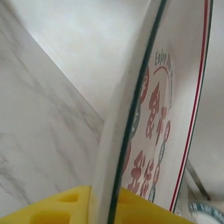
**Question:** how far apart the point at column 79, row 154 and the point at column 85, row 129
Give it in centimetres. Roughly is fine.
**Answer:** 5 centimetres

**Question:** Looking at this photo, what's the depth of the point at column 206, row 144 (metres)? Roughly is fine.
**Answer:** 0.55 metres

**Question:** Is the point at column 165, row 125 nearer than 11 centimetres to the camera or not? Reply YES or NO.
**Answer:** NO

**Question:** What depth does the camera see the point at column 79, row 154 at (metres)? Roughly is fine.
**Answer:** 0.41 metres

